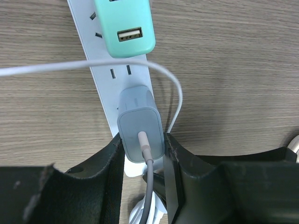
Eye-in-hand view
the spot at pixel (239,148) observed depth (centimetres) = 25
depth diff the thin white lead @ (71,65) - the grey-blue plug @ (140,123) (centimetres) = 4
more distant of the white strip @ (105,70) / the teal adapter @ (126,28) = white strip
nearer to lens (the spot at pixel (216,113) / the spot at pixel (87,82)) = spot at pixel (87,82)
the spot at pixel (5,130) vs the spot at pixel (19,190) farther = spot at pixel (5,130)
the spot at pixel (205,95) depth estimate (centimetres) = 20
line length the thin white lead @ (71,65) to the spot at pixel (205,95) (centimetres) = 14
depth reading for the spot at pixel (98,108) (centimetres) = 18
